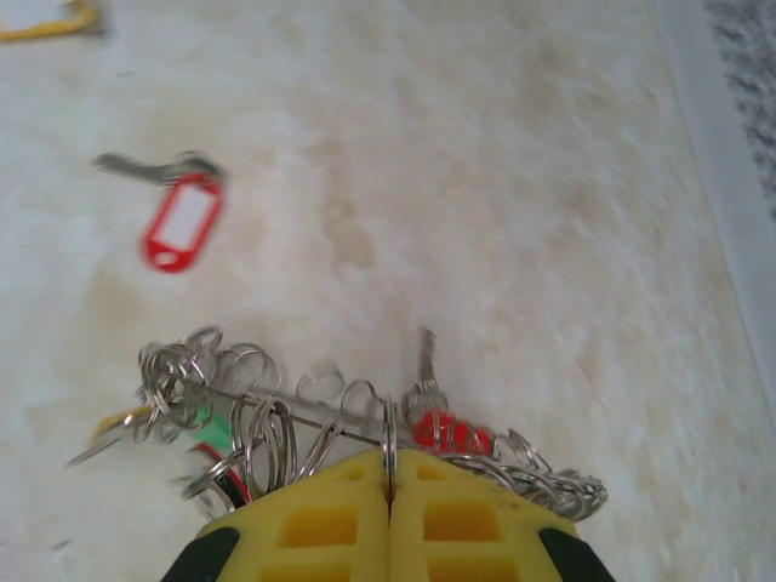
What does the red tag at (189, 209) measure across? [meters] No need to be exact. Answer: 0.02 m wide.
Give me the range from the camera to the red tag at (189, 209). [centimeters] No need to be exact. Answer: 21 cm, roughly.
